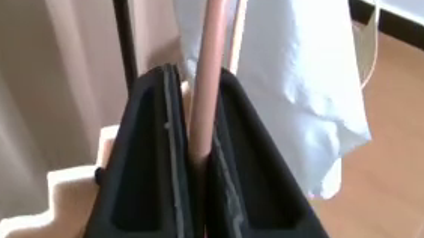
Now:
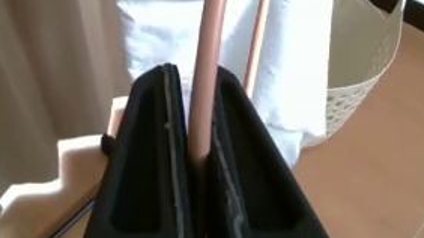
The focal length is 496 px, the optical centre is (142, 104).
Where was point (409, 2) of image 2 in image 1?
[383, 13]
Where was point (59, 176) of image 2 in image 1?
[51, 208]
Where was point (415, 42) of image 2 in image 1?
[394, 51]
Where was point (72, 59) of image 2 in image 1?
[61, 96]
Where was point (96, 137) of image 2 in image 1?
[88, 169]
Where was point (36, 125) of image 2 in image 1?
[30, 164]
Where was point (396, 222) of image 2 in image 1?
[392, 230]
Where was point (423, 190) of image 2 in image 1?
[415, 196]
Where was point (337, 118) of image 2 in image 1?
hidden
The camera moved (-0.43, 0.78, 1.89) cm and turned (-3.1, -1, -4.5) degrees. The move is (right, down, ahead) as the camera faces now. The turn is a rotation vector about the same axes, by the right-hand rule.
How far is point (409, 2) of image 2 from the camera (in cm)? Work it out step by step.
In image 1: (383, 13)
Lens distortion: too large to triangulate
Estimated depth ≈ 163.7 cm
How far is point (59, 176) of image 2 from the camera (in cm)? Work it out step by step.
In image 1: (51, 208)
Lens distortion: small
Corrected for the turn = (51, 208) rotated by (3.1, 1, 4.5) degrees = (54, 173)
Parallax in x = 54 − 59 = -5 px, too small to triangulate
Estimated depth ≈ 134.9 cm
